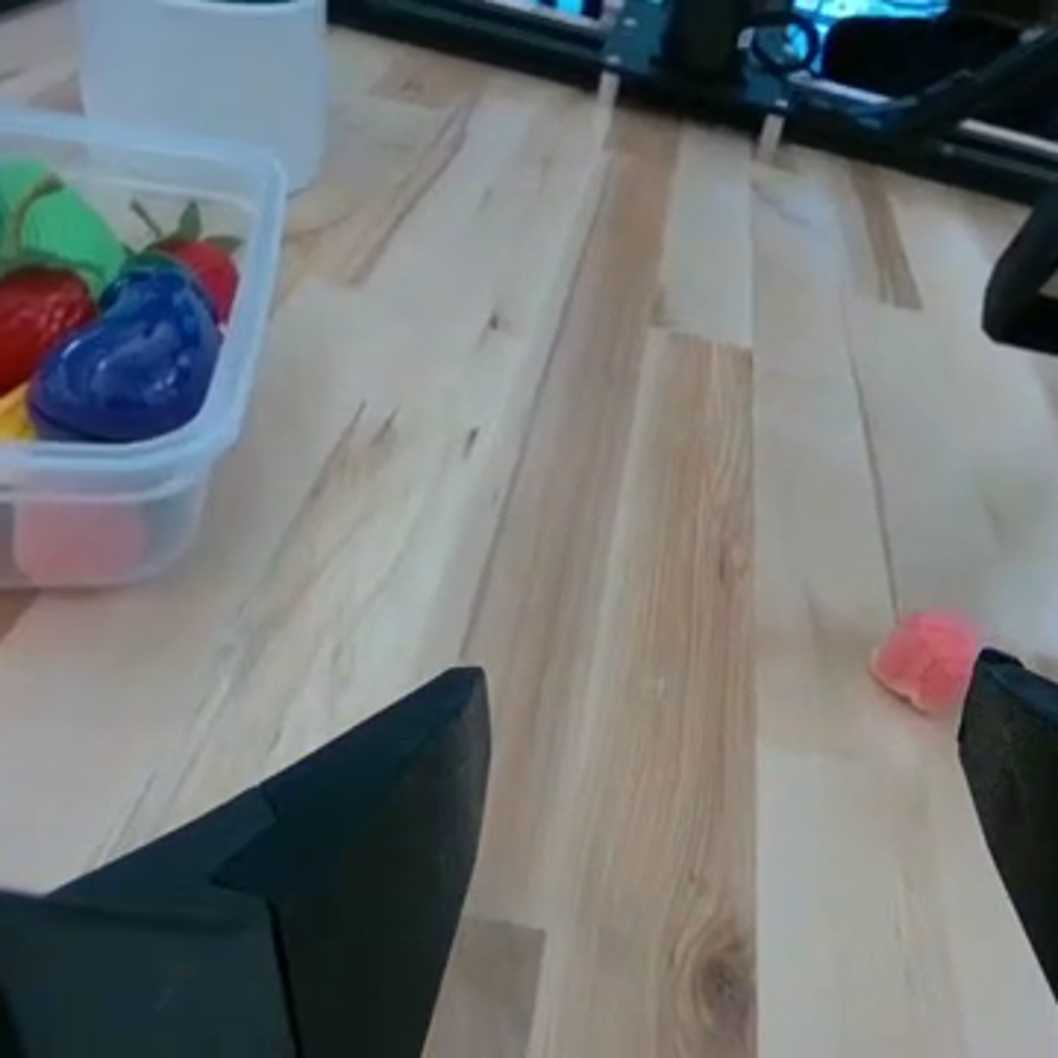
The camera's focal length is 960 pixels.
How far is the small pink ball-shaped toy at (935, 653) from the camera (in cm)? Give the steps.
Actual size ≈ 2.6 cm
Endpoints: (903, 696), (961, 619)
Size in the image = √((961 − 903)² + (696 − 619)²) = 96 px
Distance = focal length × actual size / size in the image = 960 × 2.6 / 96 = 26.0 cm
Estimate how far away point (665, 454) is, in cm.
32.5
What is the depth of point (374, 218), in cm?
40.8
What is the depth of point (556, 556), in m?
0.274
